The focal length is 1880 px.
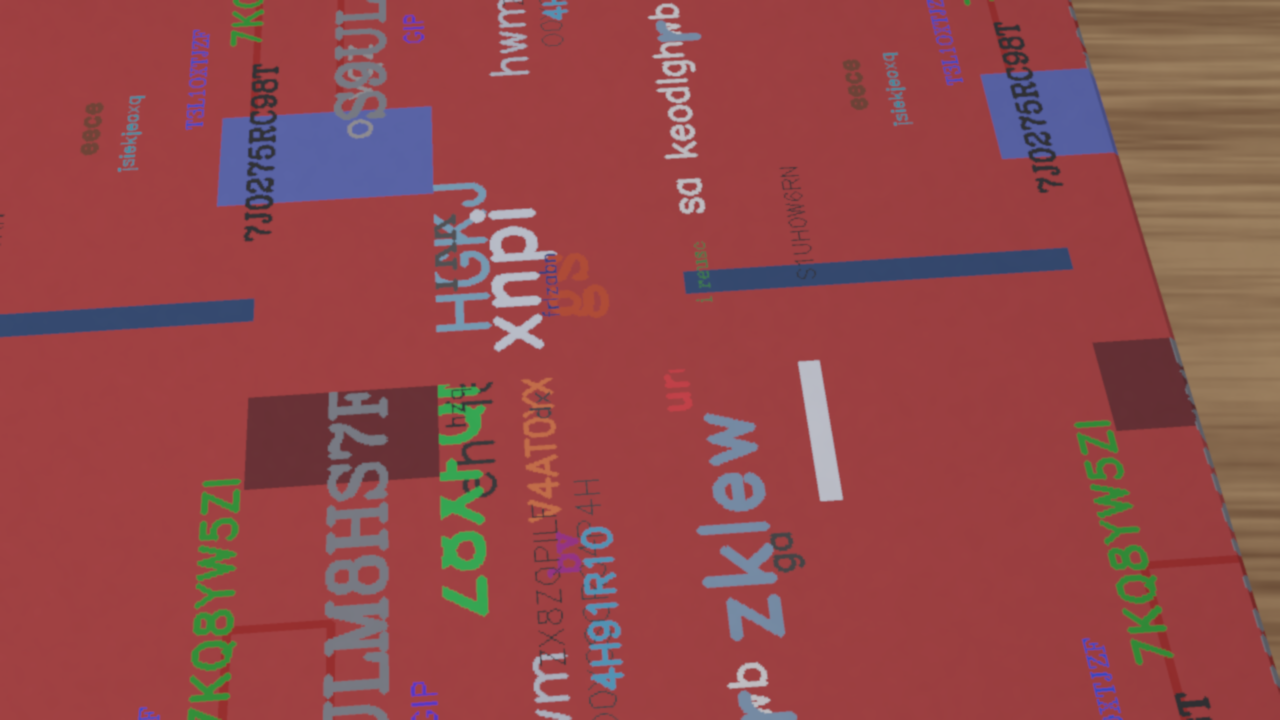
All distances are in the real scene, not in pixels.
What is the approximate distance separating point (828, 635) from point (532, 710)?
0.033 m

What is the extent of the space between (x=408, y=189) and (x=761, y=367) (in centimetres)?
5.2

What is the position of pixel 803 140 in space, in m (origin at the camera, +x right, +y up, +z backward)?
(0.021, 0.029, -0.246)

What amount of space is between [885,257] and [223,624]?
0.092 meters

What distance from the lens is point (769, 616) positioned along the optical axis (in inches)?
8.08

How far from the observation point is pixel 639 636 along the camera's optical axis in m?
0.204

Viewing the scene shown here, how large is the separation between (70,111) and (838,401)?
0.109m

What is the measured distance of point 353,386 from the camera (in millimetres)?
223

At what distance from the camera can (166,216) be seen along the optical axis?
238 millimetres

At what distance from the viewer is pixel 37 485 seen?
21.5cm

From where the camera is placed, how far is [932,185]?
24.2 centimetres

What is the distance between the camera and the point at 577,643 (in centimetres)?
20.3

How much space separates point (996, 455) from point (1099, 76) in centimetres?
13.5

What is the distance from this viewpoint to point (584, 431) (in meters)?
0.219

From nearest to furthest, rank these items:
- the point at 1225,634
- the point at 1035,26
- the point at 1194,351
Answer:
the point at 1225,634 < the point at 1035,26 < the point at 1194,351

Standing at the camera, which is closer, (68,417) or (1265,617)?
(68,417)

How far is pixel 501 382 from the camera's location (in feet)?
0.733

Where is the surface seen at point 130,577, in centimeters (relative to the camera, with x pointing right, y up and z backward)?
(-5.6, -2.4, -20.8)

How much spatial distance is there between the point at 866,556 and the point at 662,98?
0.073 metres

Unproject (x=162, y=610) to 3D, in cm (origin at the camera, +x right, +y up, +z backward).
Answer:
(-5.2, -2.7, -20.6)

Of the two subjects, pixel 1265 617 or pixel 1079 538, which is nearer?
pixel 1079 538

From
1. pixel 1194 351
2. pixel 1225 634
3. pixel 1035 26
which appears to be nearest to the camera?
pixel 1225 634

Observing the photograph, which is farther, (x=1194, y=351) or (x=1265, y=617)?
(x=1194, y=351)
